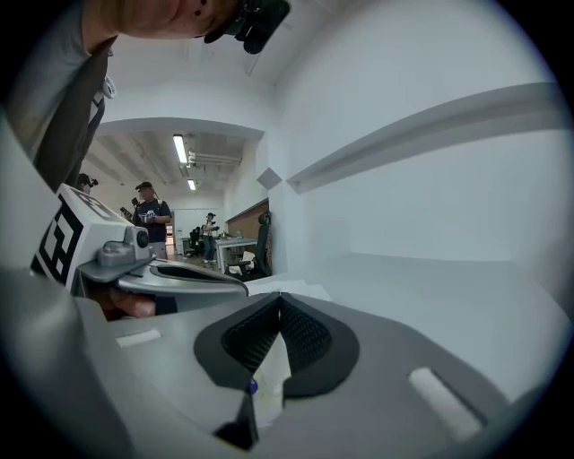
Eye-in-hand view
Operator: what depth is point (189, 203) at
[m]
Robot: 4.90 meters
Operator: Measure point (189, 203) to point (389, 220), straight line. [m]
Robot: 6.32 meters
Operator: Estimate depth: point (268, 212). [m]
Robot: 1.68 meters
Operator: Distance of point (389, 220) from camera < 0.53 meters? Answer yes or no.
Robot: no
